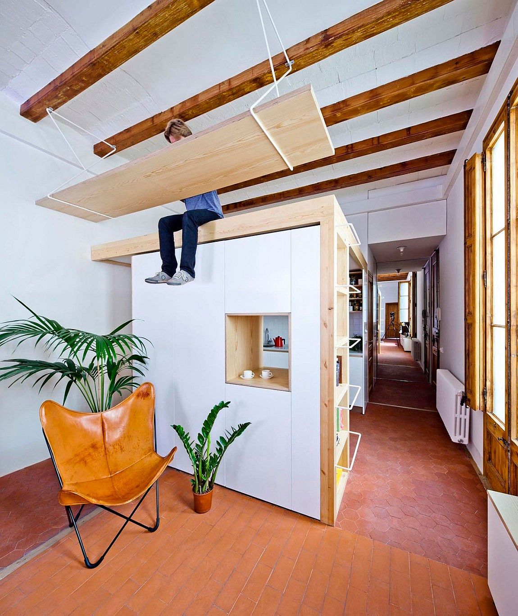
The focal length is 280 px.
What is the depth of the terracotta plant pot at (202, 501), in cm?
201.4
